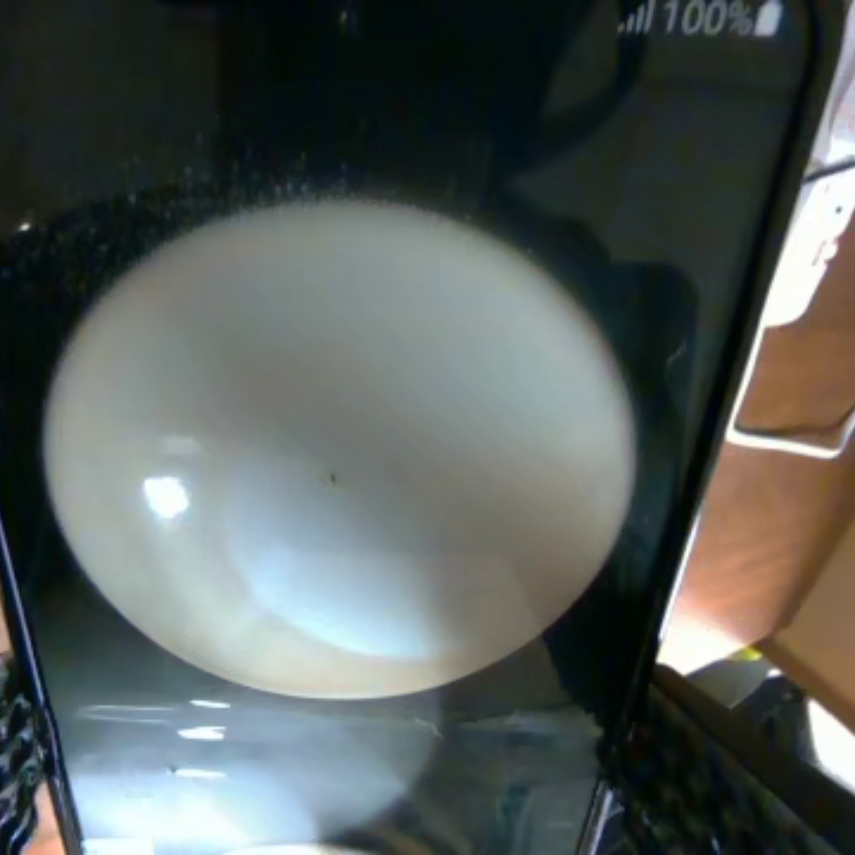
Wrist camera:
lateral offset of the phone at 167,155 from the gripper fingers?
left 1.4 cm

